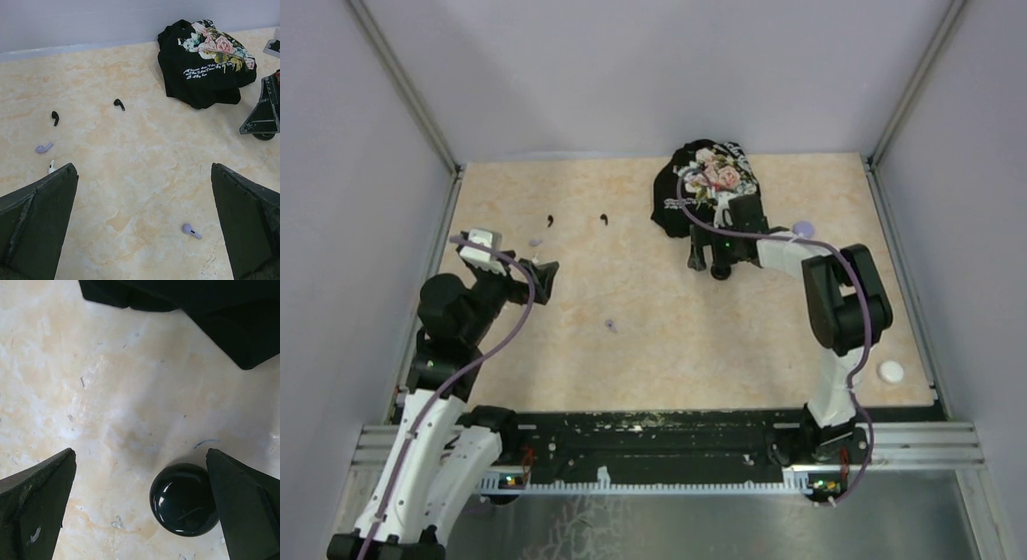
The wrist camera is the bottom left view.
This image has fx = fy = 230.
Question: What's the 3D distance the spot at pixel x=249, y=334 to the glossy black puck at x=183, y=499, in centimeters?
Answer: My estimate is 10.2 cm.

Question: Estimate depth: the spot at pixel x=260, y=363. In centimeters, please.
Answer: 13.6 cm or so.

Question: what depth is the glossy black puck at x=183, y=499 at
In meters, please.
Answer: I'd say 0.141 m.

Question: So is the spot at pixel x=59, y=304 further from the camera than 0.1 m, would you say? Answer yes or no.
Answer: yes

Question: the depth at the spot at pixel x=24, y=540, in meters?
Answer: Roughly 0.087 m from the viewpoint.

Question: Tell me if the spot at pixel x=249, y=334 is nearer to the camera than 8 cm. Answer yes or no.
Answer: no

